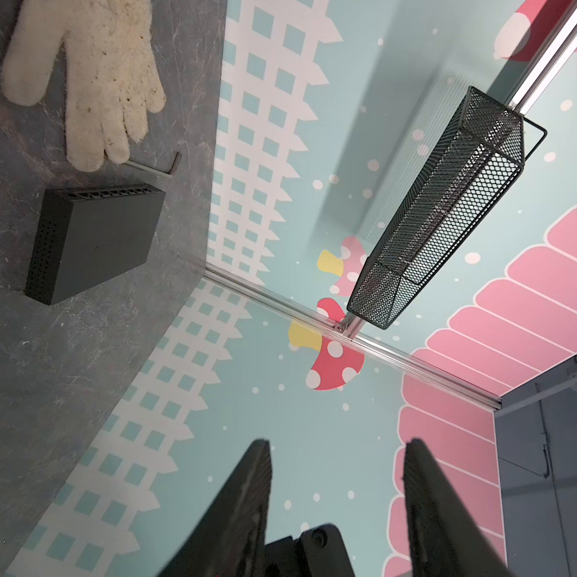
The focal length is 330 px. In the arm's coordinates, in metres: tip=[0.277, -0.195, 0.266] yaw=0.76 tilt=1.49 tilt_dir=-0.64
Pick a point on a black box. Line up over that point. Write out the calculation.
Black box: pixel (96, 223)
Where the gripper would land: left of the image
Gap right in the image ≈ -0.073 m (as if seen from straight overhead; perspective puts the point's pixel right of the landing spot)
Gap up in the image ≈ -0.255 m
Image right, in the arm's axes = (cos(yaw), sin(yaw)) = (cos(0.76), sin(0.76)) = (0.725, 0.689)
Image up, in the arm's axes = (-sin(yaw), cos(yaw)) = (-0.689, 0.725)
Move = gap right × image right + gap up × image up = -0.073 × (0.725, 0.689) + (-0.255) × (-0.689, 0.725) = (0.123, -0.235) m
New position = tip + move = (0.277, -0.195) + (0.123, -0.235) = (0.400, -0.430) m
Length of the move = √(0.123² + (-0.235)²) = 0.265 m
Lined up before moving (within 0.02 m)? 0.265 ≥ 0.02, so no
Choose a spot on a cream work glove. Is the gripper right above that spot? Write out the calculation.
Cream work glove: pixel (96, 15)
Where the gripper would land: left of the image
Gap right in the image ≈ 0.090 m
Gap up in the image ≈ -0.221 m
Image right, in the arm's axes = (cos(yaw), sin(yaw)) = (cos(0.76), sin(0.76)) = (0.725, 0.689)
Image up, in the arm's axes = (-sin(yaw), cos(yaw)) = (-0.689, 0.725)
Move = gap right × image right + gap up × image up = 0.090 × (0.725, 0.689) + (-0.221) × (-0.689, 0.725) = (0.218, -0.098) m
New position = tip + move = (0.277, -0.195) + (0.218, -0.098) = (0.495, -0.293) m
Length of the move = √(0.218² + (-0.098)²) = 0.239 m
Lined up (within 0.02 m)? 0.239 ≥ 0.02, so no
